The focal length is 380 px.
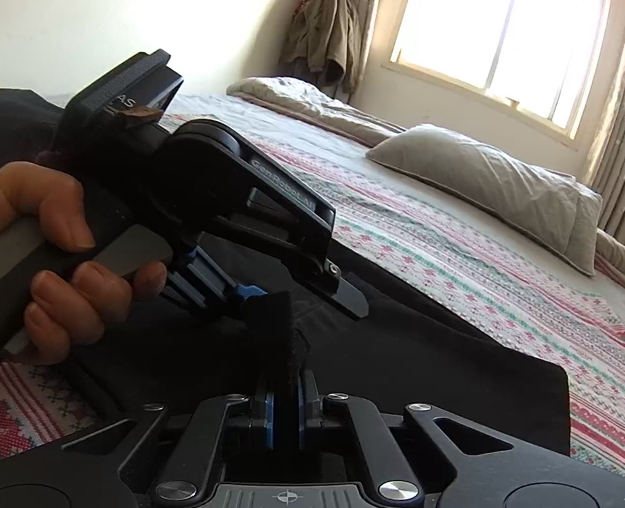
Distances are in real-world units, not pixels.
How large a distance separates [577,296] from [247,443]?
65.7 cm

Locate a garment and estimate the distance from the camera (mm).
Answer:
(323, 35), 2066 mm

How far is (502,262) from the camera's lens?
0.546m

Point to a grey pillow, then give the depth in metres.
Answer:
(480, 182), 0.819 metres

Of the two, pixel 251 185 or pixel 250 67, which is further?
pixel 250 67

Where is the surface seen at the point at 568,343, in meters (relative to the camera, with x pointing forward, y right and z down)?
(0.370, 0.309, 0.098)

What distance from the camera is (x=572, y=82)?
6.077ft

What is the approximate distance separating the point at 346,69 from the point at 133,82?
2.380 m

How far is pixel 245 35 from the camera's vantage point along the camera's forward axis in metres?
1.965

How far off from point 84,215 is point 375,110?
249.6cm

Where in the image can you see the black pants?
[415,358]

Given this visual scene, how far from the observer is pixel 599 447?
21.1 cm

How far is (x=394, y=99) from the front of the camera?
2323mm

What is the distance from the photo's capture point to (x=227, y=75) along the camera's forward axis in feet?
6.609

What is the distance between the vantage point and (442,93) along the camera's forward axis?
219.6 cm

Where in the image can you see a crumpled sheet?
(308, 98)

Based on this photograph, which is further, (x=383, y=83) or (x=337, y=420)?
(x=383, y=83)

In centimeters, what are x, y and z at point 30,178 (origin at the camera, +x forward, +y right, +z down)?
(11.5, -10.7, -3.2)

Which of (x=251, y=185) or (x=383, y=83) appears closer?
(x=251, y=185)

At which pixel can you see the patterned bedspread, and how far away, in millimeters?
(516, 287), 461 millimeters

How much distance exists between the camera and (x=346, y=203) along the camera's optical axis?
1.756ft

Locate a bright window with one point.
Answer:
(501, 25)

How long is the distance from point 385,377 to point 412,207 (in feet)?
1.519
